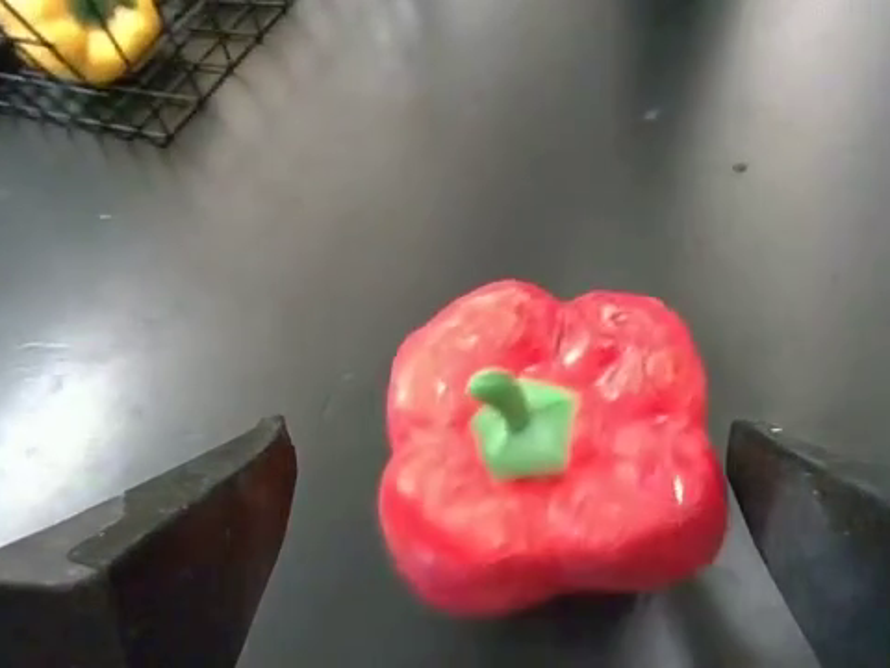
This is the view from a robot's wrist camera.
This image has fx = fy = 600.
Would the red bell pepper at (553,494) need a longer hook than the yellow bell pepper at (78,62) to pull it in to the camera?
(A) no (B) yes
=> (A) no
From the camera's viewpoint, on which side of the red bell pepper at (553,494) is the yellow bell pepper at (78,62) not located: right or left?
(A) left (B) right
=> (B) right
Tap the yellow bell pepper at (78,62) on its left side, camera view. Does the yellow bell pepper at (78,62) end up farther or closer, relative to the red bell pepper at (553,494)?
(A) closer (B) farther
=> (A) closer
